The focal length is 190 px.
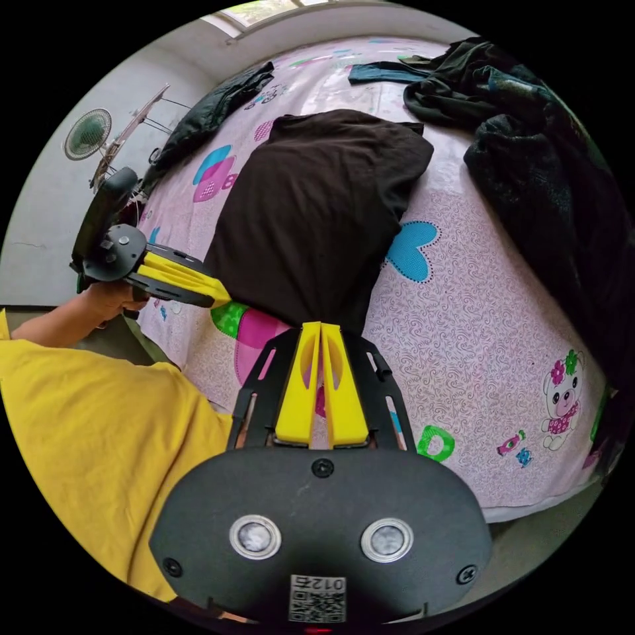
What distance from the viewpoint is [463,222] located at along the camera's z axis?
0.619 ft

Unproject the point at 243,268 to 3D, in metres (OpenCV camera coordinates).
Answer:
(-0.124, -0.093, 0.296)

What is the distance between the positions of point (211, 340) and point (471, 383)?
43.1cm

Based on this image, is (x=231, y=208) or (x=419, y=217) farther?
(x=231, y=208)

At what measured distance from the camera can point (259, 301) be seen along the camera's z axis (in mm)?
284

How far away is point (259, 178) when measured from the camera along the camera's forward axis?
26.7cm

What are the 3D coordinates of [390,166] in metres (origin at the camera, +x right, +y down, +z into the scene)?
(0.101, -0.213, 0.187)

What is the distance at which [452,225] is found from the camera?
0.196 m

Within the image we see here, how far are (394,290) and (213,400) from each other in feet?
1.263

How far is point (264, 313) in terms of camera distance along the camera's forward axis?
0.290m

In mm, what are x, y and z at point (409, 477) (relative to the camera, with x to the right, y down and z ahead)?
(27, 45, 39)

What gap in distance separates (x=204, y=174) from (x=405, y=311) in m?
0.710

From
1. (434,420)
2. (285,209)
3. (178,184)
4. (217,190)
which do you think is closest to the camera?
(434,420)

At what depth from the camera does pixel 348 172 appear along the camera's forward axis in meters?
0.212

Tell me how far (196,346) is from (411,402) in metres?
0.406

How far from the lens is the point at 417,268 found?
21.5 cm

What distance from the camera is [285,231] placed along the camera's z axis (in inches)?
10.41

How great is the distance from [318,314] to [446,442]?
0.247 metres

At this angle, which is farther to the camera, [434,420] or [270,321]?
[270,321]

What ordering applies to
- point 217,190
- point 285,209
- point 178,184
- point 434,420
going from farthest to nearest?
point 178,184 > point 217,190 > point 285,209 > point 434,420

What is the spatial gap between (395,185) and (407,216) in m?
0.048

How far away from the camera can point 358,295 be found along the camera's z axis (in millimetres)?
233

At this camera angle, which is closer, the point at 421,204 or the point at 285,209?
the point at 421,204
